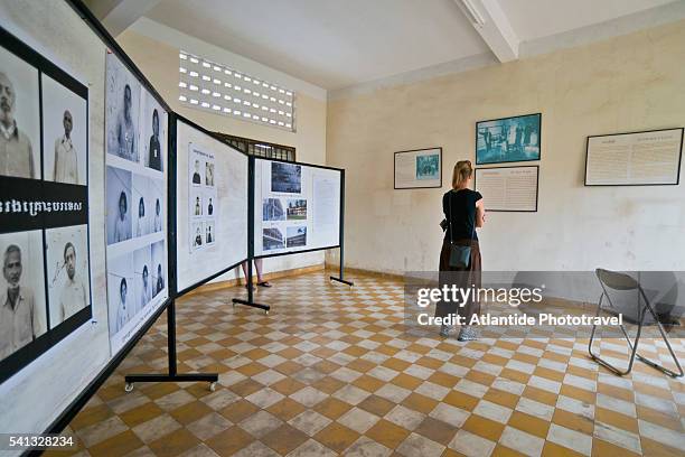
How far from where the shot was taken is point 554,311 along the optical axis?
14.2ft

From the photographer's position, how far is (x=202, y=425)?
198 centimetres

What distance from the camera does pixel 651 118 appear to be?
3.87 metres

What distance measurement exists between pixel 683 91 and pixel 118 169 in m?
5.24

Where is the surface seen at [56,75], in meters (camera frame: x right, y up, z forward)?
(-0.71, 0.38, 0.86)

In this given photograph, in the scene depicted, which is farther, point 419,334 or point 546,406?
point 419,334

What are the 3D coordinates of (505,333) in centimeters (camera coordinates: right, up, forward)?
(167, -107, 355)

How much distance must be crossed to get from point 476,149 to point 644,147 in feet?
6.17

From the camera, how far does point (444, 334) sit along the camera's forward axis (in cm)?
341

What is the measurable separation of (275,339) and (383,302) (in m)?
1.81

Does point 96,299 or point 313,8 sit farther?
point 313,8

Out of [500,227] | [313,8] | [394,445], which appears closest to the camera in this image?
[394,445]

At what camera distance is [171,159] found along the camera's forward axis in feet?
6.75

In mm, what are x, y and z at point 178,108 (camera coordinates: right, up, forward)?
(-2191, 1608, 4641)

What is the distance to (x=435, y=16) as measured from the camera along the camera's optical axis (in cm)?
410

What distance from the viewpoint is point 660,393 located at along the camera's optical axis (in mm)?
2389

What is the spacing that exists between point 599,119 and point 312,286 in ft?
14.5

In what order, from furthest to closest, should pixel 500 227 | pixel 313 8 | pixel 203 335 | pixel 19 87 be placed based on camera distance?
1. pixel 500 227
2. pixel 313 8
3. pixel 203 335
4. pixel 19 87

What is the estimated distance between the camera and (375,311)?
424 cm

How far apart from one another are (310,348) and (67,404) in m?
2.25

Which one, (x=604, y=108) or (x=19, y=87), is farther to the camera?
(x=604, y=108)

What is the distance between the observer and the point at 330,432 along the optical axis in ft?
6.29

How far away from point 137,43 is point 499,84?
4762 mm
